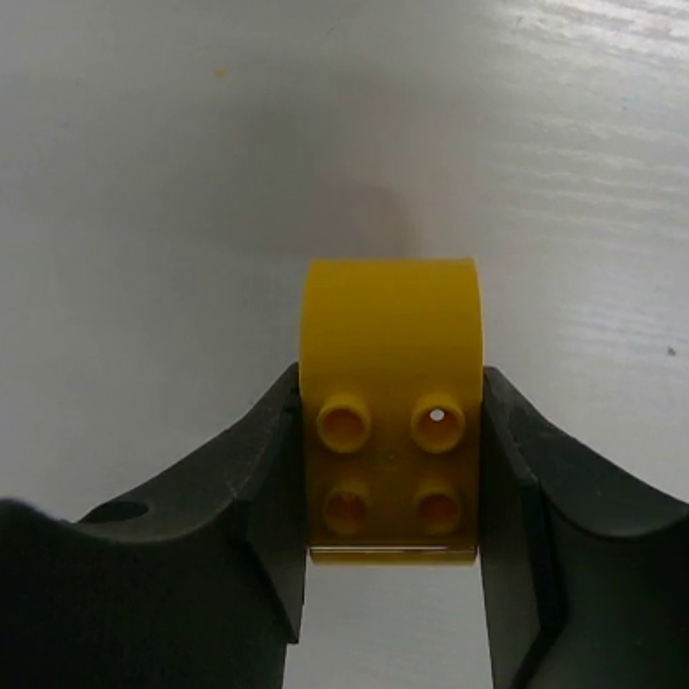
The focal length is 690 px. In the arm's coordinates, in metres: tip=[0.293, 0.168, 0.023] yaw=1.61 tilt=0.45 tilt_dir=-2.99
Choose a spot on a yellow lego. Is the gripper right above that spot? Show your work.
Yellow lego: pixel (390, 329)
Spot straight below the gripper: (392, 381)
Offset right in the picture ≈ 0.001 m
Offset up in the picture ≈ 0.023 m
Picture right, in the arm's axes = (cos(yaw), sin(yaw)) = (cos(1.61), sin(1.61)) = (-0.039, 0.999)
Picture up, in the arm's axes = (-sin(yaw), cos(yaw)) = (-0.999, -0.039)
Move = offset right × picture right + offset up × picture up = 0.001 × (-0.039, 0.999) + 0.023 × (-0.999, -0.039) = (-0.023, 0.000) m
New position = tip + move = (0.293, 0.168) + (-0.023, 0.000) = (0.270, 0.168) m
Distance to move = √((-0.023)² + 0.000²) = 0.023 m
Lined up (within 0.02 m)? 0.023 ≥ 0.02, so no
